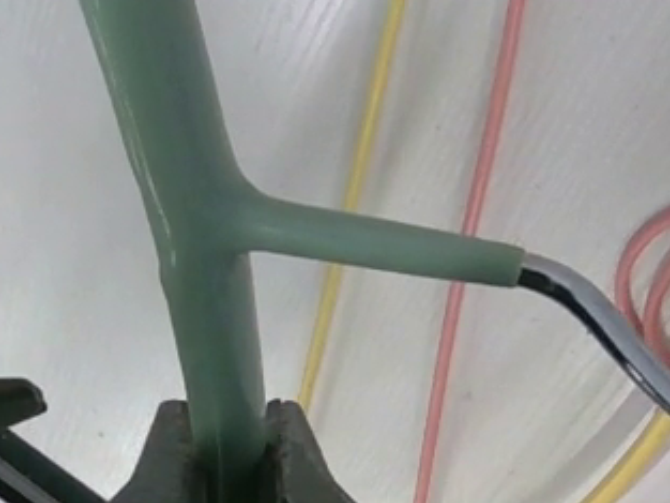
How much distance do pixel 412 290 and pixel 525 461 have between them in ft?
0.230

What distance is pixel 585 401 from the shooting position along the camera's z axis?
300 mm

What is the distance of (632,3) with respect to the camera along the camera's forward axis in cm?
25.6

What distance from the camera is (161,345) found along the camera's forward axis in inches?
14.13

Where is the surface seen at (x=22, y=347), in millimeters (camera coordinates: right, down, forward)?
(-136, 42, 389)

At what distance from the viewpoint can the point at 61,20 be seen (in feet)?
1.067

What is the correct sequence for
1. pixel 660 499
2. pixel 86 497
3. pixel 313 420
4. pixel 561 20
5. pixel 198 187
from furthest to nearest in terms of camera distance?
1. pixel 86 497
2. pixel 313 420
3. pixel 660 499
4. pixel 561 20
5. pixel 198 187

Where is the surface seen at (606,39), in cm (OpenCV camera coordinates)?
(7.2, -5.7, 26.2)

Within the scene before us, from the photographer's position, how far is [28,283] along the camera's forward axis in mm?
375

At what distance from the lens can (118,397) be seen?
378 millimetres

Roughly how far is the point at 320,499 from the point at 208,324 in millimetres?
27

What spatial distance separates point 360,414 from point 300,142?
0.329 ft

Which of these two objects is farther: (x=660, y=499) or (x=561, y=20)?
(x=660, y=499)

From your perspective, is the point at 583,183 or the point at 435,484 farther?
the point at 435,484

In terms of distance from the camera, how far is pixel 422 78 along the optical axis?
28.4cm

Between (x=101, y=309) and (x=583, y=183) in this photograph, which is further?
(x=101, y=309)

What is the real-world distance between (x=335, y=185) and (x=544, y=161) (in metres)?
0.067

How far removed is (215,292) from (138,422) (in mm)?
282

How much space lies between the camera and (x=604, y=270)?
0.929ft

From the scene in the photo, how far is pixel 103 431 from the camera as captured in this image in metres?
0.388

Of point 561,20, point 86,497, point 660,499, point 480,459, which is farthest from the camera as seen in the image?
point 86,497

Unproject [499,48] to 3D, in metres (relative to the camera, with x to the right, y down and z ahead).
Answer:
(0.046, -0.057, 0.273)
